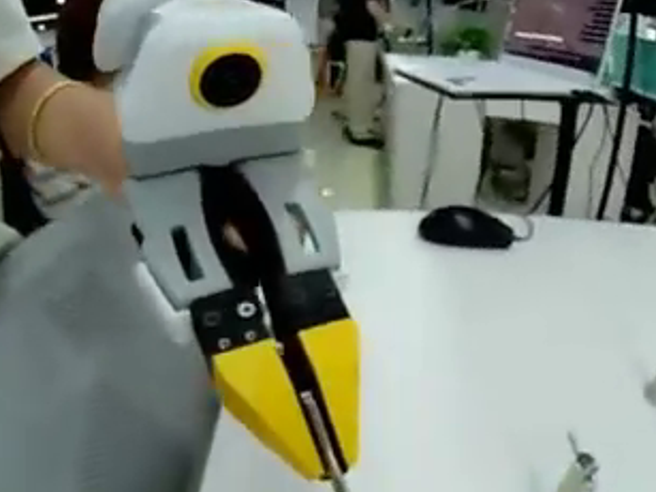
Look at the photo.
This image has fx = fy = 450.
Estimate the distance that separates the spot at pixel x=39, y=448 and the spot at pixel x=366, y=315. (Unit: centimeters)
Around 27.6 cm.
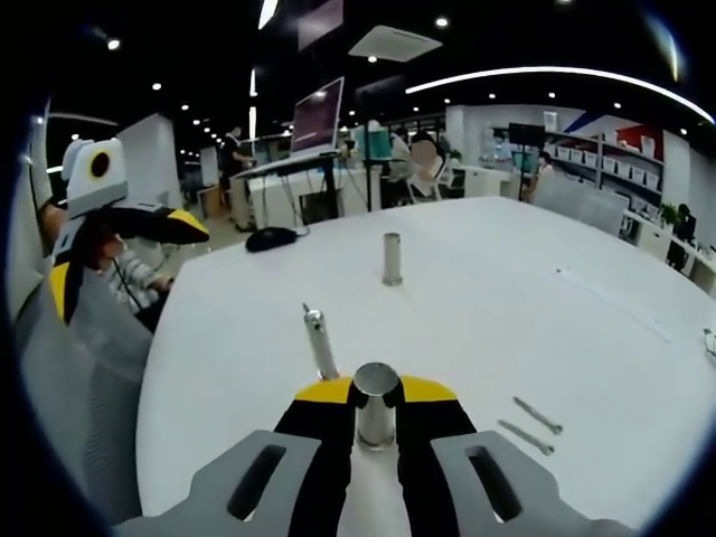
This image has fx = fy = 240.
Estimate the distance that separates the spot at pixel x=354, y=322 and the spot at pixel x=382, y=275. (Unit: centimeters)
Around 10.2 cm.
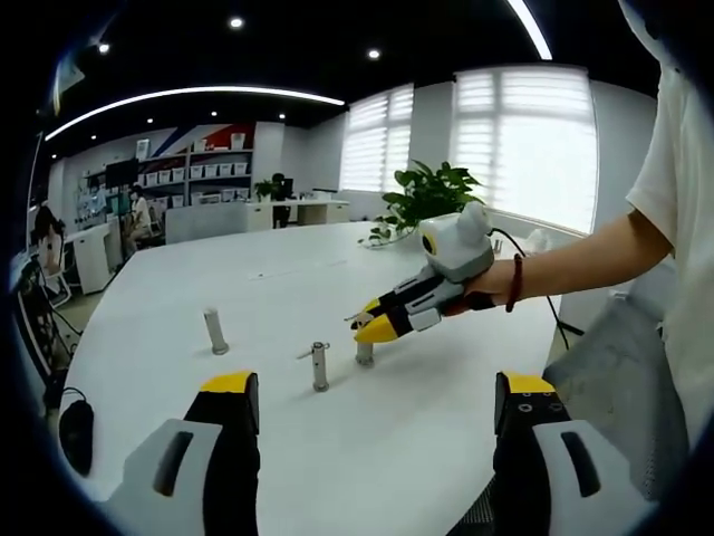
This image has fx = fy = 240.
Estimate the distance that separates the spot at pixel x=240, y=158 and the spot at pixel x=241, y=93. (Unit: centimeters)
Around 141.7 cm.
